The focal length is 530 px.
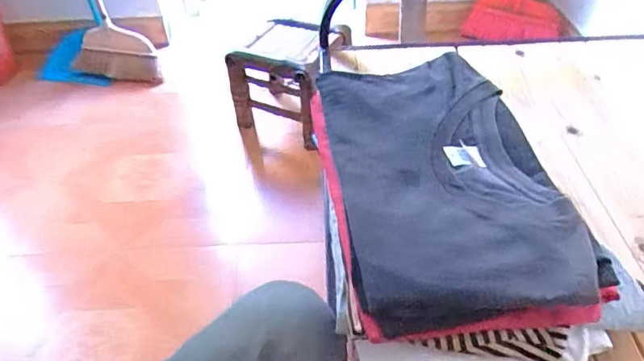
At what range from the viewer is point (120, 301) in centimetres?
110.3

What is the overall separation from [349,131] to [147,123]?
1198mm

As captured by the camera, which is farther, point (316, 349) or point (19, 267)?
point (19, 267)

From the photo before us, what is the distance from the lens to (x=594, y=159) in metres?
0.77

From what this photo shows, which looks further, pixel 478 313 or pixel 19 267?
pixel 19 267

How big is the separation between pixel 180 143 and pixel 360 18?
789mm

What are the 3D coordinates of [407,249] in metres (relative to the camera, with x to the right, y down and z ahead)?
(0.076, 0.061, 0.470)

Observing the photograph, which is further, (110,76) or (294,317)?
(110,76)

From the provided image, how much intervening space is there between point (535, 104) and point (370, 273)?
54.7 centimetres

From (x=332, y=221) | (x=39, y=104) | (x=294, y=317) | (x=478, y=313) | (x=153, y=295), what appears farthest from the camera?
(x=39, y=104)

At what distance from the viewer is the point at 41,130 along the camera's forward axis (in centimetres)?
165.6

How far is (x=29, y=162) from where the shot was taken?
1.53 metres

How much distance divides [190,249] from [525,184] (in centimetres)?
86.5

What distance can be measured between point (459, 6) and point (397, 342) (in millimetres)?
1516

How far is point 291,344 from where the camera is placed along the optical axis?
18.79 inches

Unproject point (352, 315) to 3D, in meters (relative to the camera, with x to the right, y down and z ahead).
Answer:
(0.026, 0.118, 0.460)

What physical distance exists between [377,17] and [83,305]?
1.24 m

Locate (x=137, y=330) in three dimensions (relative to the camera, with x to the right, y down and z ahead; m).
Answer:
(-0.367, 0.299, 1.051)

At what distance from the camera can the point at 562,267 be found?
442 millimetres

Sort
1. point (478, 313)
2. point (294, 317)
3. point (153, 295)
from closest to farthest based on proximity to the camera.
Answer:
point (478, 313), point (294, 317), point (153, 295)

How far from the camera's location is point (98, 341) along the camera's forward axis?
104.6 cm

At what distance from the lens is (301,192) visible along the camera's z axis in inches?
59.29

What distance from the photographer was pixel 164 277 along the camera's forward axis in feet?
3.75
